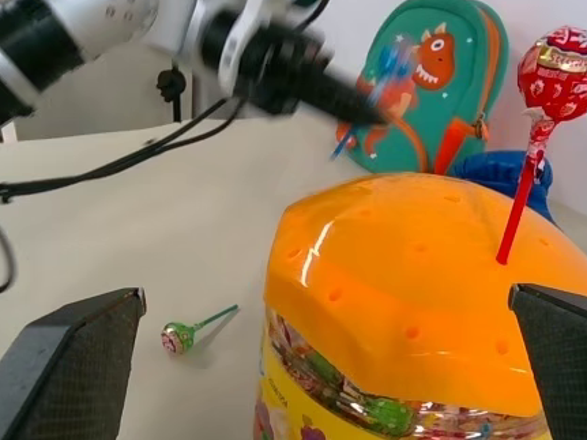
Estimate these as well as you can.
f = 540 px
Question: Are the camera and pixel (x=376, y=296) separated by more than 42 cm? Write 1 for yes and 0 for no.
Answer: 0

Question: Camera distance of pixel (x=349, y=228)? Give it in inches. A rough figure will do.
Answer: Looks like 8 in.

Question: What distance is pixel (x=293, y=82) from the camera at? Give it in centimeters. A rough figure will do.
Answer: Roughly 34 cm from the viewpoint.

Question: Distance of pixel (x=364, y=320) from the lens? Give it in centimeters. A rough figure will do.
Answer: 17 cm from the camera.

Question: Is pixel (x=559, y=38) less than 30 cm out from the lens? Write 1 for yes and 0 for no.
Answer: 1

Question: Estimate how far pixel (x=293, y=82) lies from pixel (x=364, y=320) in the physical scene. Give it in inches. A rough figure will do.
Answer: Approximately 8 in.

